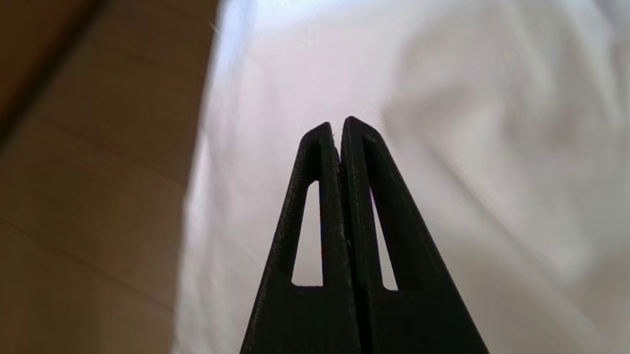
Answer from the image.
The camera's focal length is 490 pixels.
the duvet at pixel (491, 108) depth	23.1 cm
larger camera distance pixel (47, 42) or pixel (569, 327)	Pixel (47, 42)
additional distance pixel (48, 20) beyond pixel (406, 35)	66.3 cm
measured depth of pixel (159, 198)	86.5 cm
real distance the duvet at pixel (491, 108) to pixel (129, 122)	81.5 cm
